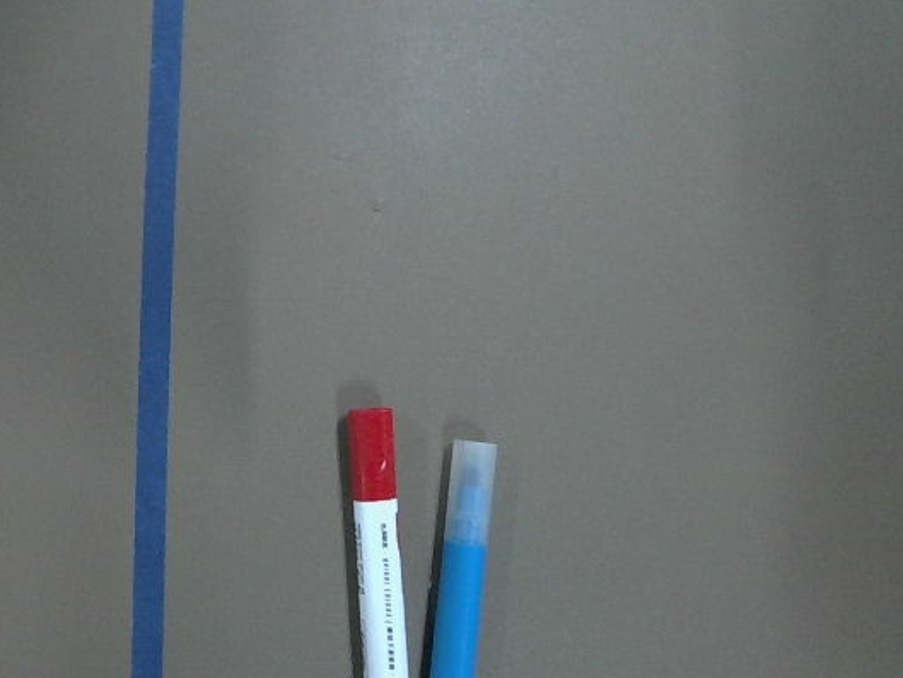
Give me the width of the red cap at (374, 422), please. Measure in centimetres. 1.4
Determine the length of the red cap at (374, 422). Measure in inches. 1.2
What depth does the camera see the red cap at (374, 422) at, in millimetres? 266
